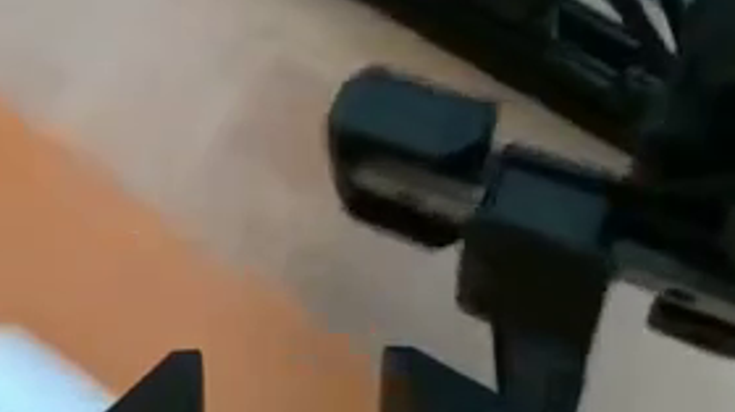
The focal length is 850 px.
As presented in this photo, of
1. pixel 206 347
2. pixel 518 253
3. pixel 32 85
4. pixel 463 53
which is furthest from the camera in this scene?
pixel 463 53

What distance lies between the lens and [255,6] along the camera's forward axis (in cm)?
31.9

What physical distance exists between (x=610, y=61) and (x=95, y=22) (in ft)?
0.710

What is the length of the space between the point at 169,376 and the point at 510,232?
0.327ft

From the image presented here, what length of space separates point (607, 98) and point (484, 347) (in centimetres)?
15.4

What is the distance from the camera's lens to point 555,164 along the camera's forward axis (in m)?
0.186

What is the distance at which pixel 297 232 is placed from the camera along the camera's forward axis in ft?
0.811

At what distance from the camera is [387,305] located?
0.802 feet

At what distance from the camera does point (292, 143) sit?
0.275 m

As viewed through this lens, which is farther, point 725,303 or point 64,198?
point 64,198

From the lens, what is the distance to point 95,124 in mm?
237

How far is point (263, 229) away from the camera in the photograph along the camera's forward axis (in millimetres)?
241

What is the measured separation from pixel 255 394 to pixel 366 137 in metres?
0.068

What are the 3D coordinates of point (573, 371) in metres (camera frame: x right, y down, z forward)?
(0.041, 0.034, 0.182)

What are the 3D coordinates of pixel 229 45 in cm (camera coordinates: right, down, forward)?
(-4.9, -5.6, 29.3)

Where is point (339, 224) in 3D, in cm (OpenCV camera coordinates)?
(-0.9, 0.6, 25.8)

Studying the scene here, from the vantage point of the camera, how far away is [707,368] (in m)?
0.297

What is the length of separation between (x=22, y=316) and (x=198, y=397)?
112 mm

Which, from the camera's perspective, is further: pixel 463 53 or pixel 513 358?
pixel 463 53

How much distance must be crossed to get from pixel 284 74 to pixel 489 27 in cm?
10.2

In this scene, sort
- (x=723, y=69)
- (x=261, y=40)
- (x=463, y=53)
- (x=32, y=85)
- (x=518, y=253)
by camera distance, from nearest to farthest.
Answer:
(x=723, y=69)
(x=518, y=253)
(x=32, y=85)
(x=261, y=40)
(x=463, y=53)

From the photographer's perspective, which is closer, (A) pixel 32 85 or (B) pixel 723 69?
(B) pixel 723 69

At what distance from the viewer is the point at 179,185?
0.777 ft
